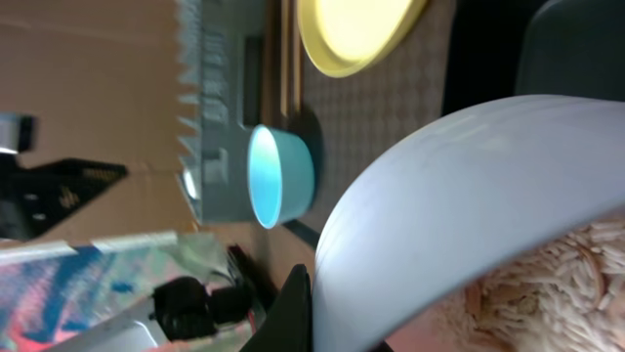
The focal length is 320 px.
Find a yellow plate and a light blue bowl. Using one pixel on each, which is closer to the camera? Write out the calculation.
Yellow plate: pixel (353, 29), depth ≈ 27.8 cm
Light blue bowl: pixel (280, 172), depth ≈ 32.5 cm
Compare the depths: 27.8 < 32.5
Answer: yellow plate
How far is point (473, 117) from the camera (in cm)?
7.7
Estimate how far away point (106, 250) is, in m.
0.933
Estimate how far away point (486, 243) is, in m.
0.052
